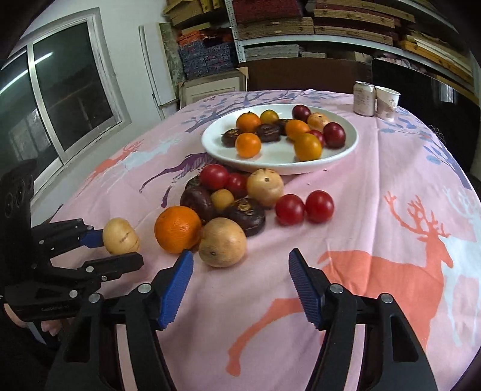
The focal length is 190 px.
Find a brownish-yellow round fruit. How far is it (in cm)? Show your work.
Position in the image: (222, 246)
Edges: (218, 267), (228, 219)
Apparent size = √((228 - 218)² + (267 - 219)²) = 49 px
Actual size ≈ 3.9 cm
Distance = focal length · actual size / apparent size = 190 · 3.9 / 49 = 15.1 cm
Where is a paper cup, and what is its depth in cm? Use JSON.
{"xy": [386, 106], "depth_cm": 31.0}
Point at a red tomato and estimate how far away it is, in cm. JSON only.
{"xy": [319, 204], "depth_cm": 16.0}
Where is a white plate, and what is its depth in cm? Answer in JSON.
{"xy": [278, 156], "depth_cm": 25.7}
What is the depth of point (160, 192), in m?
0.262
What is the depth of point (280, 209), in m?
0.172
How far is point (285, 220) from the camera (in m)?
0.170
